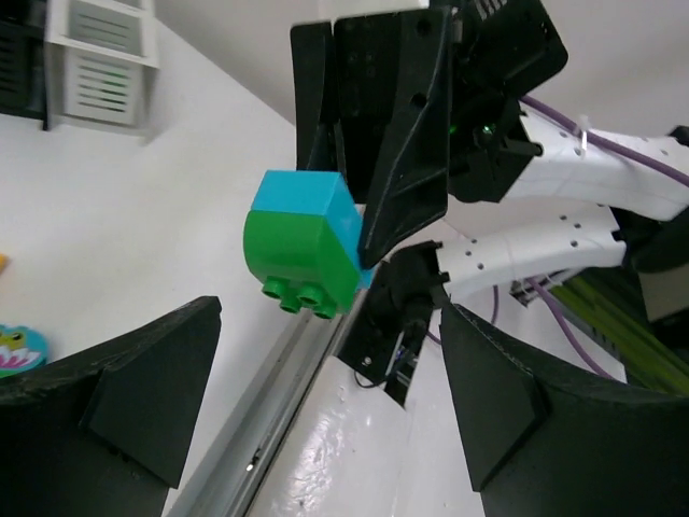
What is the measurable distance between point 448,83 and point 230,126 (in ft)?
1.822

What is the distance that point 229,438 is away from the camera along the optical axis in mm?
444

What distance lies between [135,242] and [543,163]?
441 mm

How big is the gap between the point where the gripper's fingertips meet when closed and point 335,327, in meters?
0.449

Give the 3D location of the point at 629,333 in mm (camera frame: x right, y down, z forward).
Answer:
(1740, 433, 2556)

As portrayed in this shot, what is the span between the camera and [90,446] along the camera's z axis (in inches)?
2.98

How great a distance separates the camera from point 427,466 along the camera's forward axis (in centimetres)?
54.2

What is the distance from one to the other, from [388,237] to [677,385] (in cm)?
315.9

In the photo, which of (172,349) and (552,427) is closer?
(552,427)

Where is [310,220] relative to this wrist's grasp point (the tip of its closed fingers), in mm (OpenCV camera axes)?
(-6, -31, 0)

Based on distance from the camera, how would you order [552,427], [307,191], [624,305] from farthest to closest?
1. [624,305]
2. [307,191]
3. [552,427]

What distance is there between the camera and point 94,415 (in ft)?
0.251

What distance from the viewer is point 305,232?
149 mm

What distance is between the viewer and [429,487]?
1.731ft

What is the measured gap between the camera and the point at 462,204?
2.595 feet

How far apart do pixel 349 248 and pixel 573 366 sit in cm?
9.6

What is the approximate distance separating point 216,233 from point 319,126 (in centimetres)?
39.5

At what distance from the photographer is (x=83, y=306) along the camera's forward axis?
434 millimetres

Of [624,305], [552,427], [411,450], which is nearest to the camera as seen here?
[552,427]

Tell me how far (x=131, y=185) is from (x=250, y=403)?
31.1cm

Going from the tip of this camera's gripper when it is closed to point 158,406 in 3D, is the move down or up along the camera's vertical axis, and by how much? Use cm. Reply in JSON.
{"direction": "down", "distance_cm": 1.9}

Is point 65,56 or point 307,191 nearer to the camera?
point 307,191

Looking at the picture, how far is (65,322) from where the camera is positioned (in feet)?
1.370

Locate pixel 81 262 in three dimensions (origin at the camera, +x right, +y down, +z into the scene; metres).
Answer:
(-0.286, 0.000, 0.456)

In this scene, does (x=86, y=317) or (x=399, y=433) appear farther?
(x=399, y=433)

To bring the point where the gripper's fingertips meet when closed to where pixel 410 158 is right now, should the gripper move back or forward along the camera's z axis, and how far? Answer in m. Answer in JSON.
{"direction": "forward", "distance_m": 0.043}

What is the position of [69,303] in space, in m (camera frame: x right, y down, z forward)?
(-0.281, 0.042, 0.428)
